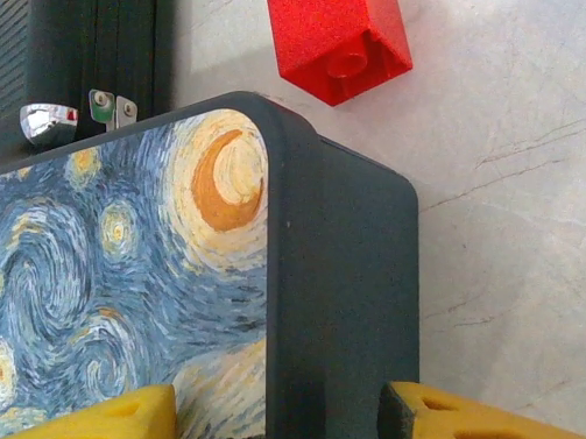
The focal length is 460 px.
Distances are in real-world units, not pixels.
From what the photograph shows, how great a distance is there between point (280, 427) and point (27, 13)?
18.6cm

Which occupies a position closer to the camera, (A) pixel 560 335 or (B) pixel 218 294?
(B) pixel 218 294

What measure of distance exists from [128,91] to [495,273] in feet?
0.518

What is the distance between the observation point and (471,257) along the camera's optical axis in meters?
0.134

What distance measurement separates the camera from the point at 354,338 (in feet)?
0.341

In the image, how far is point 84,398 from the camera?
0.112m

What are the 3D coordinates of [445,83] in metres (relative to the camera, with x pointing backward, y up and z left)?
(-0.144, 0.042, -0.047)

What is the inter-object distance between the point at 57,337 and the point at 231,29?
0.147 m

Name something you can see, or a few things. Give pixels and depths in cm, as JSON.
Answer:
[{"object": "red-and-green block", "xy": [340, 26], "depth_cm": 13.3}]

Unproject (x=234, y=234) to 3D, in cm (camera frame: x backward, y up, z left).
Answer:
(-8.9, -0.3, 1.1)

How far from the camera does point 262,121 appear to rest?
8.9 cm

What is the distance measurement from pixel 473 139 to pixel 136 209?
9.7 cm

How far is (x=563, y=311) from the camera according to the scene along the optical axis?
11.9 cm

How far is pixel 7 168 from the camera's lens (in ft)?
0.498

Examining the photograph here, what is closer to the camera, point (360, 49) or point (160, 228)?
point (160, 228)

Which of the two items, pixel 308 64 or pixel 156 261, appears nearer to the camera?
pixel 156 261

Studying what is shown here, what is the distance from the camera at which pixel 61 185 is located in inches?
5.09

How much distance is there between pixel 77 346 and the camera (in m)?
0.116
